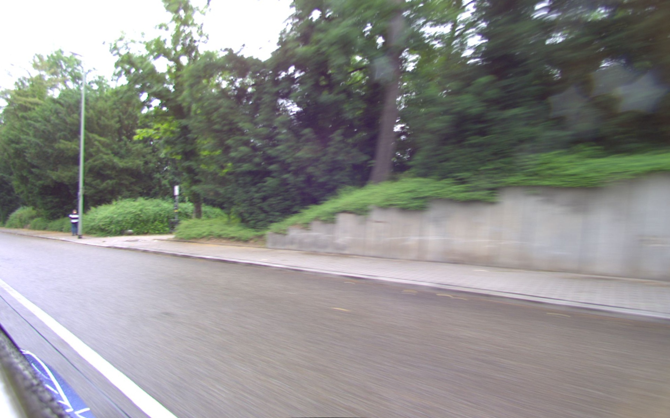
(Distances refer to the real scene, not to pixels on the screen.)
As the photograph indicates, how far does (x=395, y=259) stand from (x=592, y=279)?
395cm

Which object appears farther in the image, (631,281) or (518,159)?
(518,159)

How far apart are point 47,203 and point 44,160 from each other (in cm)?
677

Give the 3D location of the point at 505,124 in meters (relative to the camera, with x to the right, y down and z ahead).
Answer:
(3.58, -1.65, 7.08)

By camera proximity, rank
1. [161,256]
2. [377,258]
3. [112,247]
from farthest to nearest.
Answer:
1. [112,247]
2. [161,256]
3. [377,258]

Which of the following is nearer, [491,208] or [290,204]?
[491,208]

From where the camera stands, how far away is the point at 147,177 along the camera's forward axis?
28601 mm

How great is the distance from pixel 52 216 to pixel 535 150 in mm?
37004

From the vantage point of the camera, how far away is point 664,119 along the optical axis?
648 cm

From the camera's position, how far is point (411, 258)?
851cm

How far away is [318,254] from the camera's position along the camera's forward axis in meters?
10.3

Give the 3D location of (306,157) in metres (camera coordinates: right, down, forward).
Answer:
(-0.74, -1.52, 10.93)

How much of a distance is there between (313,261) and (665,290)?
662 centimetres

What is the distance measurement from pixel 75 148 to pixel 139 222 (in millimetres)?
7068

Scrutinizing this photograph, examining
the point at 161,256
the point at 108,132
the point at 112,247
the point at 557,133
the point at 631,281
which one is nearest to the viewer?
the point at 631,281

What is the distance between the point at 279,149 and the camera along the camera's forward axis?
12.0 m

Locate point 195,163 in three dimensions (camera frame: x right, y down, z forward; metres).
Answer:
(-6.64, -2.13, 17.16)

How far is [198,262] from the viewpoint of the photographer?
10.2 meters

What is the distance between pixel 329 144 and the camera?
1254 cm

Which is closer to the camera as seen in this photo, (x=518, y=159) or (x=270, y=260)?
(x=518, y=159)

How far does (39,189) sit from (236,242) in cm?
2568

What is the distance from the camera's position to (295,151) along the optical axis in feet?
37.0

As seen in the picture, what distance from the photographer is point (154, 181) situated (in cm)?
2651
